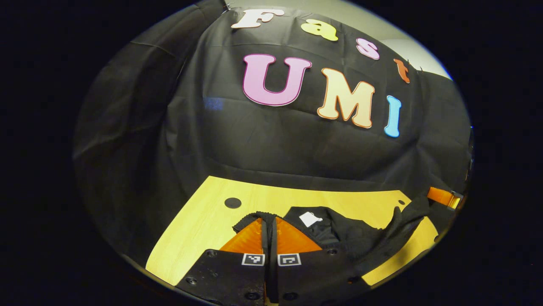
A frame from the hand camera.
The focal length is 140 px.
closest to cam between point column 368, row 89 and point column 241, row 188? -> In the depth comparison of point column 368, row 89 and point column 241, row 188, the closer one is point column 241, row 188.
Taking 21 cm as the threshold, is point column 272, row 190 beyond it from the camera? Yes or no? -> Yes.
What's the spatial distance between point column 241, row 188 and point column 368, row 89 (centimeters)? Roughly is fine. -> The direct distance between point column 241, row 188 and point column 368, row 89 works out to 82 cm.
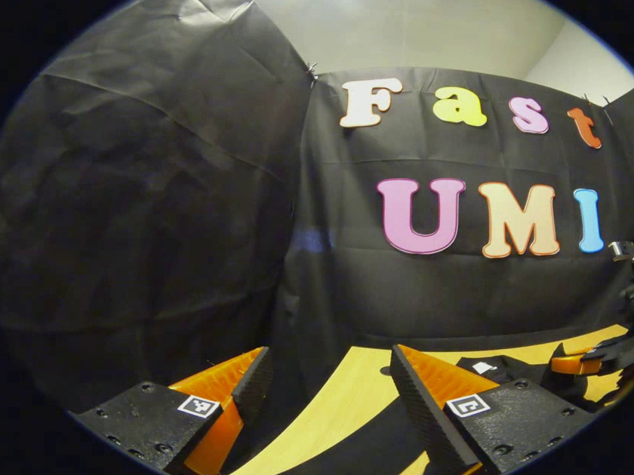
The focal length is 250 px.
closest to cam between point column 324, row 53 and point column 443, row 156? -> In the depth comparison of point column 324, row 53 and point column 443, row 156, the closer one is point column 443, row 156.
Taking 200 cm as the threshold, is point column 290, row 214 beyond it from the camera? Yes or no? -> No.
What's the spatial distance between point column 443, row 156 and point column 413, row 304 (centimeters)? Roughly is fine. -> The direct distance between point column 443, row 156 and point column 413, row 304 works out to 62 cm.
